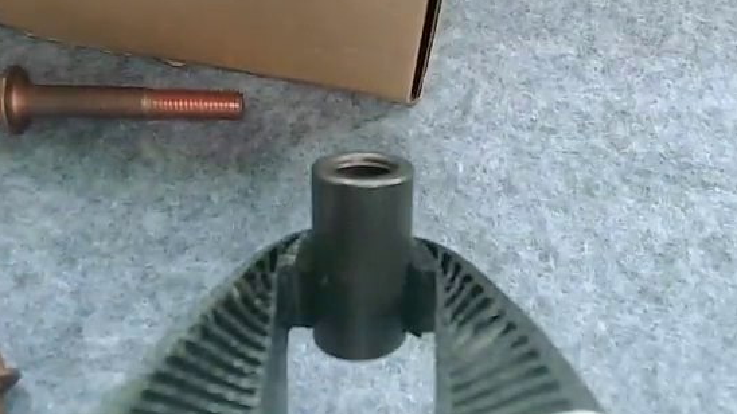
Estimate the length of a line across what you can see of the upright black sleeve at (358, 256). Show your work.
Real size ~ 1.8 cm
Endpoints: (312, 256), (409, 256)
Size in the image = 409 - 312 = 97 px
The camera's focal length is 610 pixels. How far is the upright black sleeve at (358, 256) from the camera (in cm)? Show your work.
Distance = focal length * real size / size in the image = 610 * 1.8 / 97 = 11.3 cm
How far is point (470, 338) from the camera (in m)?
0.094
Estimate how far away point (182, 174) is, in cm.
18.4
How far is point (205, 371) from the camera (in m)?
0.085
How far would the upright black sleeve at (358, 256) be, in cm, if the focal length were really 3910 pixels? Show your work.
Distance = focal length * real size / size in the image = 3910 * 1.8 / 97 = 72.6 cm
